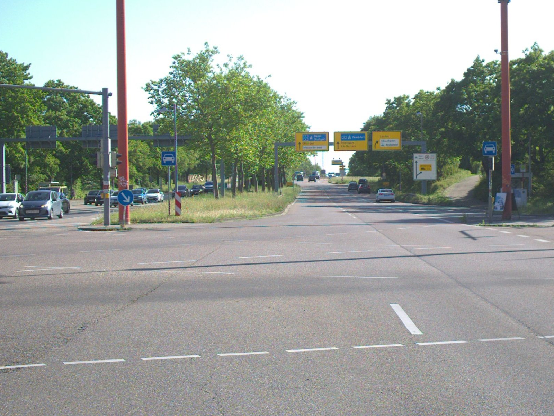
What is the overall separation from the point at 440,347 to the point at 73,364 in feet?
11.7

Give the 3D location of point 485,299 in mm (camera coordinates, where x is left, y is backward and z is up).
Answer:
(-2904, -16462, -1259)

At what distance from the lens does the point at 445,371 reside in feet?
33.5

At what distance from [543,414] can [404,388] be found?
1.40 m

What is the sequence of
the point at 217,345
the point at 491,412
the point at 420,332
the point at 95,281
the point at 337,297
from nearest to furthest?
the point at 491,412 < the point at 217,345 < the point at 420,332 < the point at 337,297 < the point at 95,281

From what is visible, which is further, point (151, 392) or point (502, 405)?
point (151, 392)

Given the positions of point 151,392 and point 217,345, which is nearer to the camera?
point 151,392

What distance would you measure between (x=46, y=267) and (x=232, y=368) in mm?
12763

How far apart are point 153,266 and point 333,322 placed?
9743 millimetres

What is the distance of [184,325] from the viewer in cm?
1333

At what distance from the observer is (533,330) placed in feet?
42.6

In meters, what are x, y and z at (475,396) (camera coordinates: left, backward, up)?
(-1.51, -9.00, -1.42)

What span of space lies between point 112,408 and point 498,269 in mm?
14290

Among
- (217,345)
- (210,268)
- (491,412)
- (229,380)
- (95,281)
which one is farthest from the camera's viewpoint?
(210,268)

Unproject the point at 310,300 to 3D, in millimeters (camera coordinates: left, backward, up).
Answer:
(-459, -16188, -1249)

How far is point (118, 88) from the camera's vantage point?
46645mm

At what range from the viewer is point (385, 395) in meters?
9.05

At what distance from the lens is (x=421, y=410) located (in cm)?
834

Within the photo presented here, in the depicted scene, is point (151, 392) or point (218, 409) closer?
point (218, 409)

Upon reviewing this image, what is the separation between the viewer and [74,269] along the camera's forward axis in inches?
862

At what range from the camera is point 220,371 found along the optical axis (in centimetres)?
1016

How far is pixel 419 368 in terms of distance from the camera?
33.9 feet

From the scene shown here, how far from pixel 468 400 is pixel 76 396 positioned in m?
2.93
